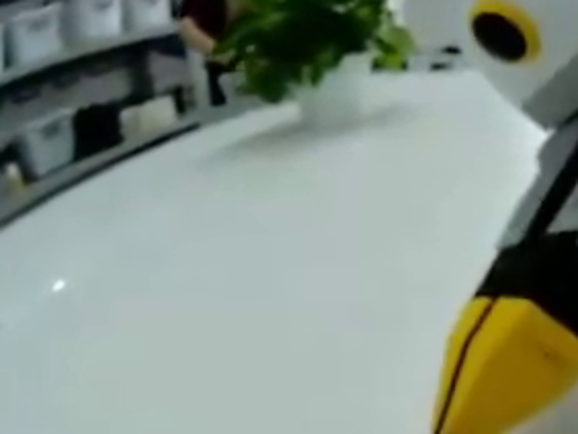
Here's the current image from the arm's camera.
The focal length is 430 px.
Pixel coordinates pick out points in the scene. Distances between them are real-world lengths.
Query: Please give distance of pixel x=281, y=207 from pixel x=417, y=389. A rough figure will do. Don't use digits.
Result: Eleven inches.
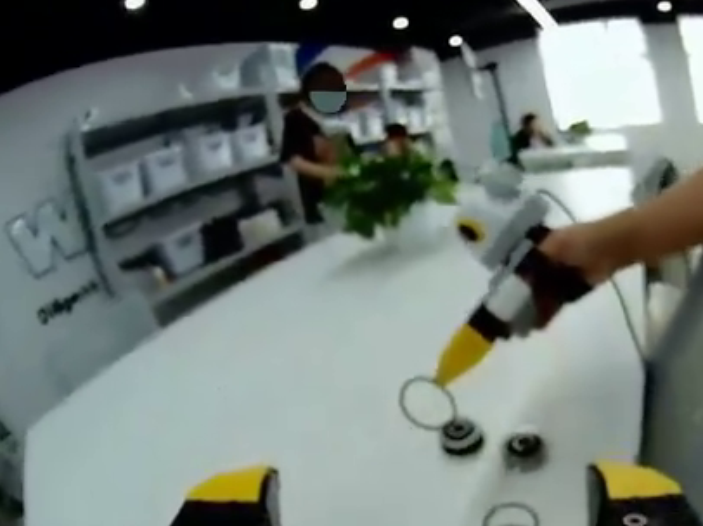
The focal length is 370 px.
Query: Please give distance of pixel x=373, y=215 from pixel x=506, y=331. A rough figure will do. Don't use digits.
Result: Twenty-nine inches.
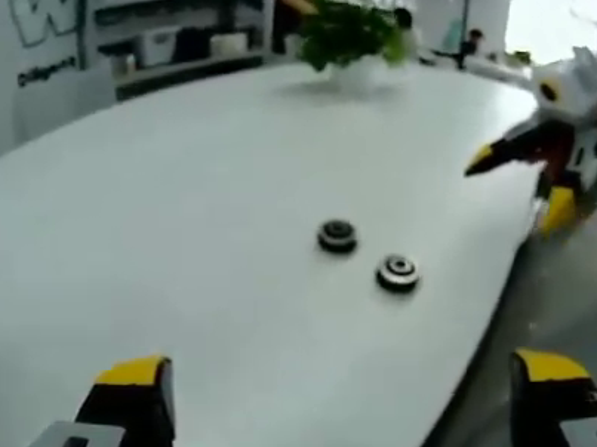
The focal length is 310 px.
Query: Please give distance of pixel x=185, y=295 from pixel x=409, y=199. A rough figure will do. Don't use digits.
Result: Twelve inches.
